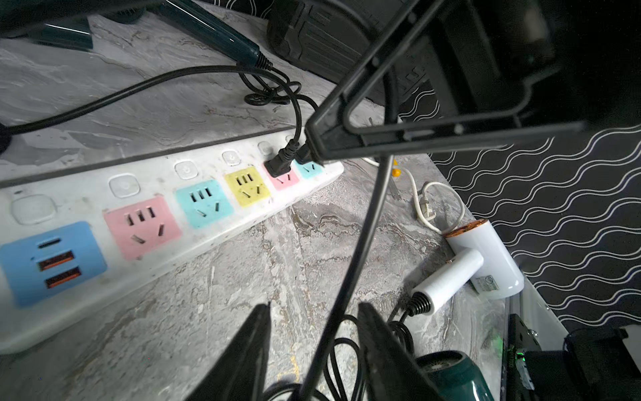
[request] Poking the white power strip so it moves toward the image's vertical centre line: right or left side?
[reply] left
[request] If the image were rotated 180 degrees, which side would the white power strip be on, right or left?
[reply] right
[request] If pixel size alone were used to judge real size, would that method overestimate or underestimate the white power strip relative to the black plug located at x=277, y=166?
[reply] overestimate
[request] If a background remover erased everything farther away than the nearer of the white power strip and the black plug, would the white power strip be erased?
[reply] no
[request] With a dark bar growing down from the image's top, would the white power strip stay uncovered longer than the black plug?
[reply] yes
